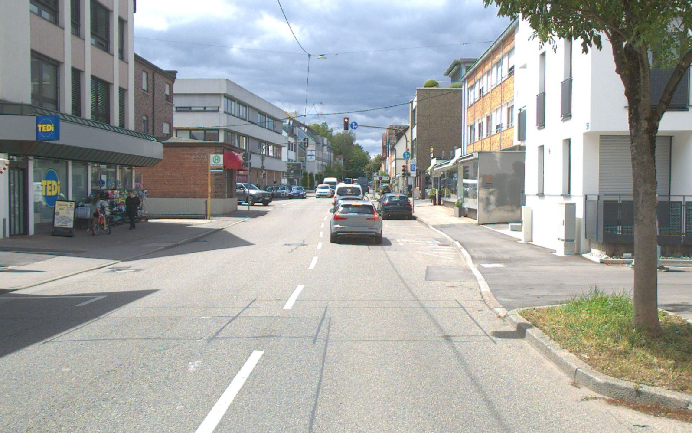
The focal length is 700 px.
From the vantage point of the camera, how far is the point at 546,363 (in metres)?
6.93

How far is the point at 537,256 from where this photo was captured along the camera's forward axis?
18873 millimetres

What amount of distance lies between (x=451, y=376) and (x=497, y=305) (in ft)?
13.9

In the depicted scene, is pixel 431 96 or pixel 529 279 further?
pixel 431 96

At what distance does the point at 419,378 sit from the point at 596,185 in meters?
14.1

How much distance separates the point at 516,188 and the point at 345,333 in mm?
26815

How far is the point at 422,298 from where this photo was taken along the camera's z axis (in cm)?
1158

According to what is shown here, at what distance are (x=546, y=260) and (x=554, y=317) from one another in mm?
9567

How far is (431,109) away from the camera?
7162cm

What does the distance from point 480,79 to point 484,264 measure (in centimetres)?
3436

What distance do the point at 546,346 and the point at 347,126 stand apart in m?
47.6

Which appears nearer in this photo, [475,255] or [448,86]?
[475,255]

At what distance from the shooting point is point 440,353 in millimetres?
7297

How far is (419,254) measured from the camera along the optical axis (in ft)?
68.4

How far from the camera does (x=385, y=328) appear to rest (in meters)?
8.79

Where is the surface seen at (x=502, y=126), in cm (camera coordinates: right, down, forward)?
(933, -508, 4125)

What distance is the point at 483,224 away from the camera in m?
34.0

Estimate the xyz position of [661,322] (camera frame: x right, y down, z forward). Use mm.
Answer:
(3180, 1017, 6931)

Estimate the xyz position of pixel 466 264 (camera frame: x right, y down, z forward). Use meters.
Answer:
(3.11, 1.18, 17.99)

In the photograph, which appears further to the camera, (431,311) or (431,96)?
(431,96)

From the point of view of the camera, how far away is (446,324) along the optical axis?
29.8 ft

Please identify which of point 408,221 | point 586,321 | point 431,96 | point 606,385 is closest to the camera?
point 606,385

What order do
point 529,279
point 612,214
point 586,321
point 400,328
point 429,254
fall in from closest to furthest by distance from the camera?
point 586,321
point 400,328
point 529,279
point 612,214
point 429,254
